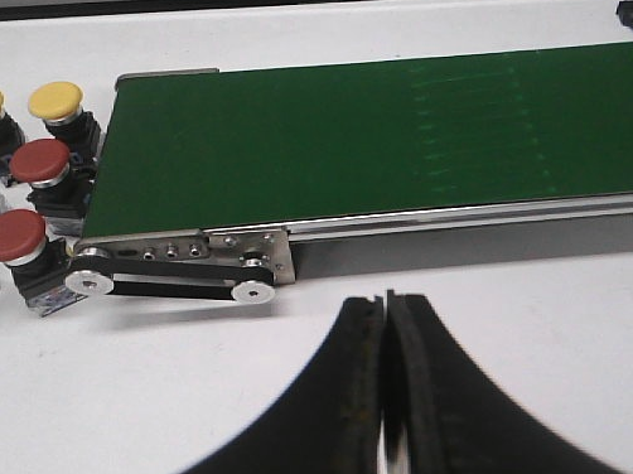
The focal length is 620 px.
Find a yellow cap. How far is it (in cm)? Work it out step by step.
Position in the image: (57, 100)
Edges: (29, 100), (80, 100)
Span in pixels = 80 - 29 = 51 px
Real span: about 3.7 cm
Distance = focal length * real span / span in pixels = 620 * 3.7 / 51 = 45.0 cm
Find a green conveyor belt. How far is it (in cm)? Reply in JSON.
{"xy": [261, 146], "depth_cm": 43.2}
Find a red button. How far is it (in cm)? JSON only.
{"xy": [11, 235], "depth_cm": 38.2}
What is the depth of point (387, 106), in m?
0.455
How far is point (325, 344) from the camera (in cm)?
9.7
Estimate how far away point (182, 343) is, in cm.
41.7
